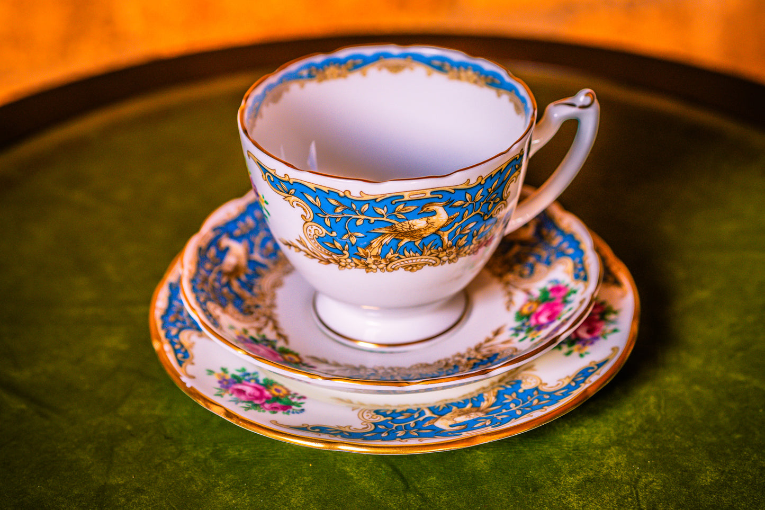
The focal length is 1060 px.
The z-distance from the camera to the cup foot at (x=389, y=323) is thirty-three centimetres.
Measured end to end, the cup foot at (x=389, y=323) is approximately four centimetres.
